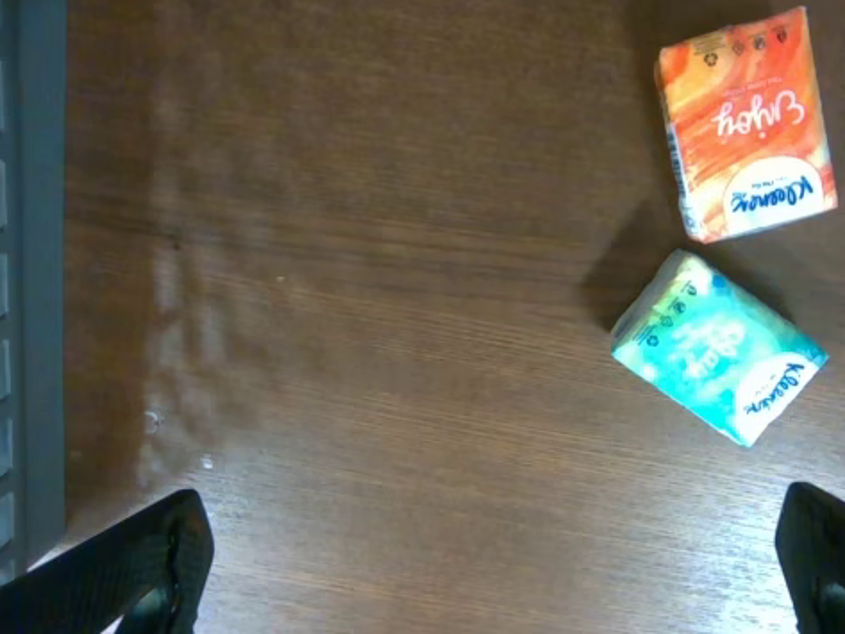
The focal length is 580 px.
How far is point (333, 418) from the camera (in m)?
0.288
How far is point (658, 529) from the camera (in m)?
0.290
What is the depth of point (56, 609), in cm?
6.4
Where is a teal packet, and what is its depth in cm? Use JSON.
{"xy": [701, 340], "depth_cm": 23.5}
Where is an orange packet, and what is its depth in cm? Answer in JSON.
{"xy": [736, 81], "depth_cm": 21.0}
